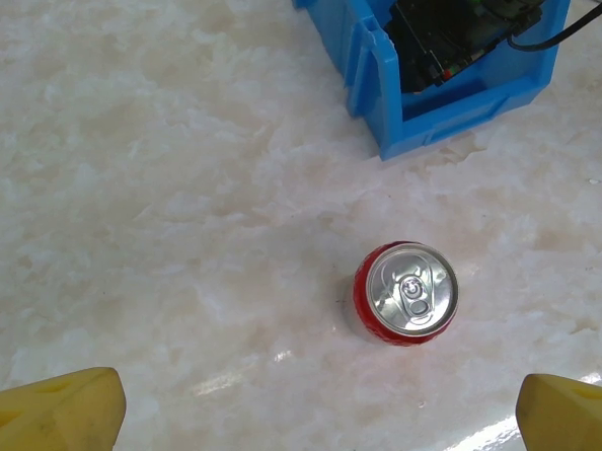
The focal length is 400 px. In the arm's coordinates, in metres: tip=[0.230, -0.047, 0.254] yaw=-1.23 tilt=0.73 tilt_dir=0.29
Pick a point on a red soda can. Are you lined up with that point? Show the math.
Red soda can: at (405, 294)
Where the gripper would land if lowered straight down: (307, 367)
Error right in the picture: about 0.055 m
Error up in the picture: about 0.043 m
Picture right, in the arm's axes = (cos(yaw), sin(yaw)) = (cos(-1.23), sin(-1.23)) = (0.334, -0.942)
Picture up, in the arm's axes = (-sin(yaw), cos(yaw)) = (0.942, 0.334)
Move = error right * picture right + error up * picture up = 0.055 * (0.334, -0.942) + 0.043 * (0.942, 0.334) = (0.059, -0.037) m
Target = tip + move = (0.230, -0.047) + (0.059, -0.037) = (0.289, -0.084) m
Length of the move = sqrt(0.059^2 + (-0.037)^2) = 0.070 m
Lined up (within 0.02 m)? 0.070 >= 0.02, so no
